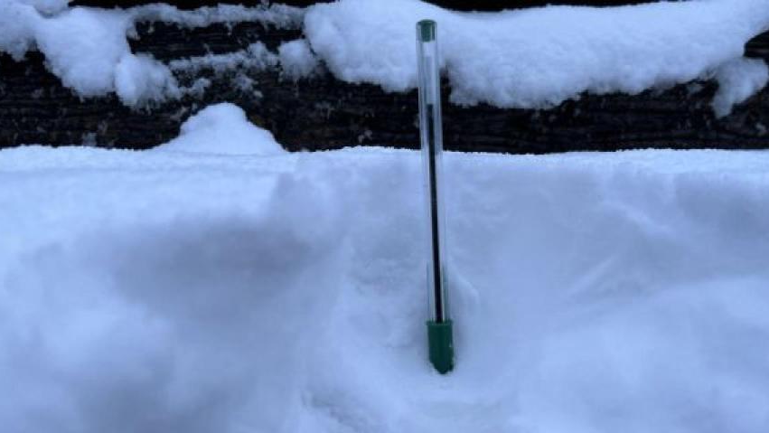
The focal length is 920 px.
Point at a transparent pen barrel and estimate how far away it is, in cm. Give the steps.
Position in the image: (432, 169)
Opposite edges: (426, 22), (438, 322)
Span in the image = √((438 − 426)² + (322 − 22)²) = 300 px
Physical span ≈ 12.0 cm
Depth = focal length × physical span / span in the image = 920 × 12.0 / 300 = 36.8 cm
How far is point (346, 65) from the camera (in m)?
0.488
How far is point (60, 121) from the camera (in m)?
0.502
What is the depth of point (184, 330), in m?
0.330
